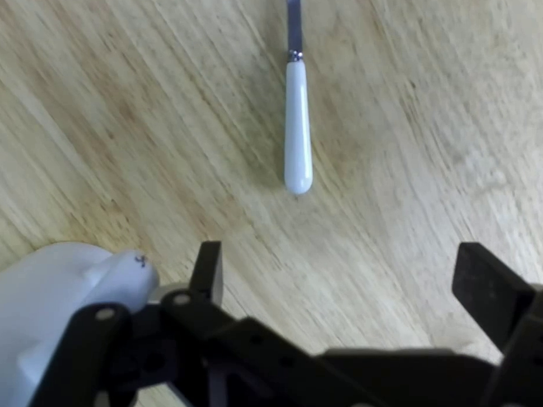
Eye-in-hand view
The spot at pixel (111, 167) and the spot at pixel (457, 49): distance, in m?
The straight-line distance between the spot at pixel (111, 167) and the spot at pixel (457, 49) is 0.172 meters.
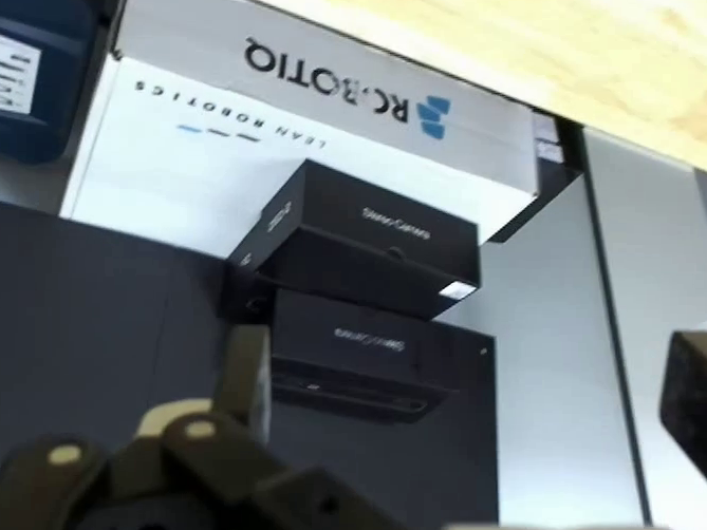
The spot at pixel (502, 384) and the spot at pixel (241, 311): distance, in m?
The straight-line distance between the spot at pixel (502, 384) and the spot at pixel (241, 311) is 0.398 meters.
